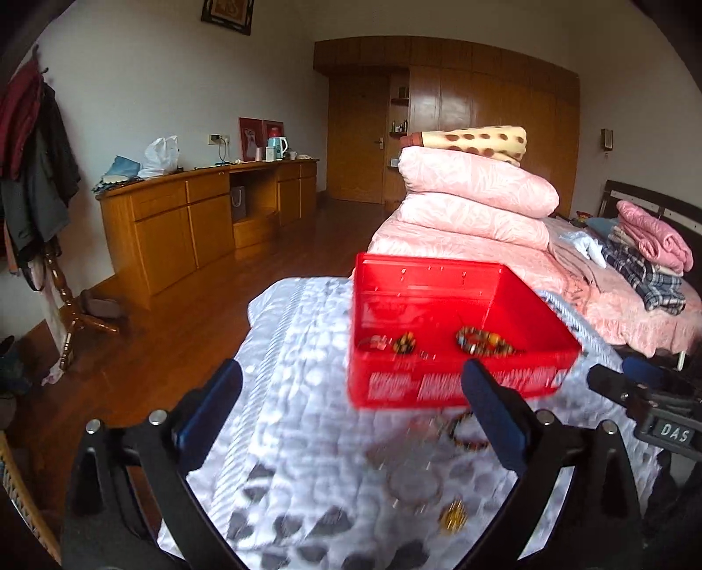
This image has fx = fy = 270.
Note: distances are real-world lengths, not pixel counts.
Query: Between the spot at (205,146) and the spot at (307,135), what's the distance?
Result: 184 centimetres
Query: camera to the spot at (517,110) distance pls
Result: 234 centimetres
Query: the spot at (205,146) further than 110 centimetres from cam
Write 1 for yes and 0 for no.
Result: 1
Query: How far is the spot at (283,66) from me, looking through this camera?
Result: 229 centimetres
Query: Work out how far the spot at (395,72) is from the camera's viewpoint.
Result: 279 centimetres
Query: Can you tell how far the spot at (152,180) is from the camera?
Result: 101 centimetres
